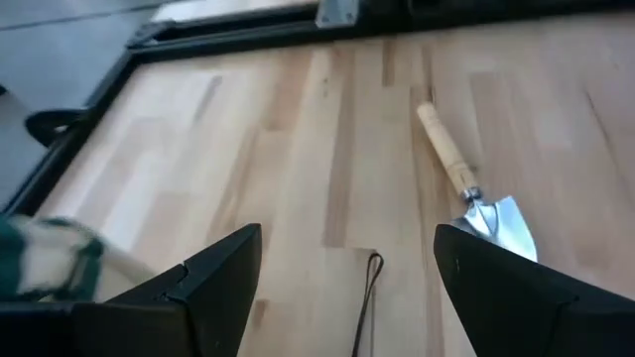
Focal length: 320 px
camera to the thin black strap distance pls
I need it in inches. 9.4 inches.
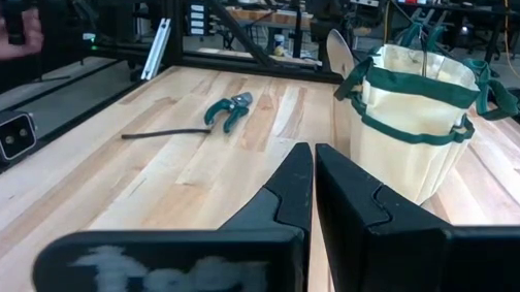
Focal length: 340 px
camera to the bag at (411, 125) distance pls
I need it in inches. 12.8 inches.
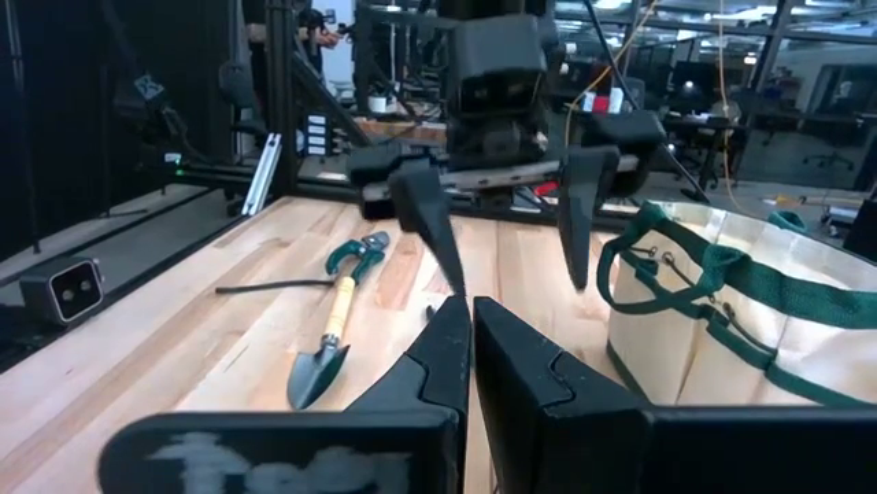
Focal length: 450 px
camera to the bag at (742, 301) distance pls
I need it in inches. 9.8 inches.
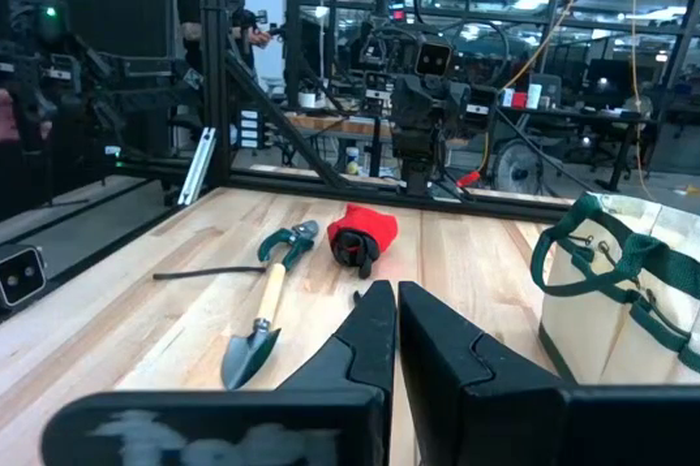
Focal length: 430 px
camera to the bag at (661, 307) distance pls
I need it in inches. 10.1 inches.
